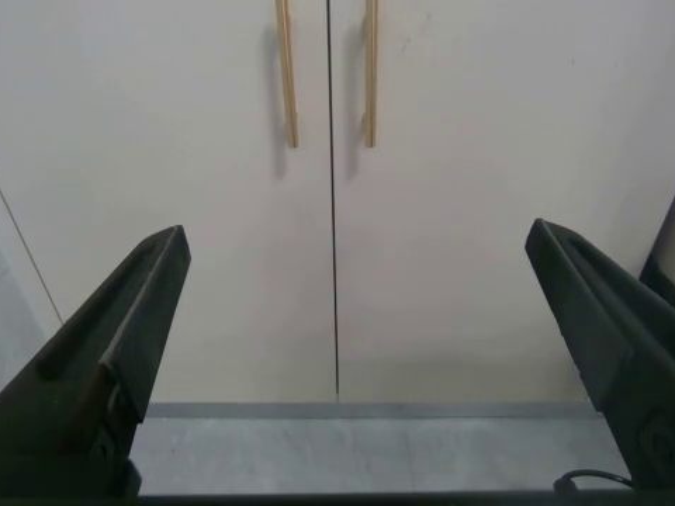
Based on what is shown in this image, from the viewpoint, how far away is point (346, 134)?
500 mm

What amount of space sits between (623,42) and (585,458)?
660 mm

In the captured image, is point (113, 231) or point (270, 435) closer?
point (113, 231)

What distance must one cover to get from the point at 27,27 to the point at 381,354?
22.96 inches

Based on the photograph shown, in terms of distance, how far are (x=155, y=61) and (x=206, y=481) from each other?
2.116 feet

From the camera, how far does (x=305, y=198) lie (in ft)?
1.78

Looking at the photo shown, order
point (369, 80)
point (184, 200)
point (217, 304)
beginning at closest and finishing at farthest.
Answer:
point (369, 80), point (184, 200), point (217, 304)

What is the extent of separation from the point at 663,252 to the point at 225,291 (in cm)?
57.7

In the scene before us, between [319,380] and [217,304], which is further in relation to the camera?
[319,380]

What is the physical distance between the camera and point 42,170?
20.51 inches

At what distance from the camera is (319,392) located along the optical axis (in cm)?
74.0

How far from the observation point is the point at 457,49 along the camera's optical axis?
452 millimetres

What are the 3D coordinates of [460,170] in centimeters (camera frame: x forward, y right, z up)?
(52.4, 14.0, 9.3)

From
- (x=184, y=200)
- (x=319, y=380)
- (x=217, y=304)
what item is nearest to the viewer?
(x=184, y=200)

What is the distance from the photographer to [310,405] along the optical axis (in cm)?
80.4

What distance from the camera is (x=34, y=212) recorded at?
0.55m

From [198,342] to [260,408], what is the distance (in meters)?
0.21

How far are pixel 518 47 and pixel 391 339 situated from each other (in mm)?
409

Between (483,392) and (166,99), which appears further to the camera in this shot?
(483,392)

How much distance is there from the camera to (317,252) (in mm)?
586

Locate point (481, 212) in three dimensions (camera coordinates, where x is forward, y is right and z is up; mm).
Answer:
(556, 174, 48)

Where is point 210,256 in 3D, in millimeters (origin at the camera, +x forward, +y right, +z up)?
(588, -164, -5)

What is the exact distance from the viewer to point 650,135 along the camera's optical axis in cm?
50.3
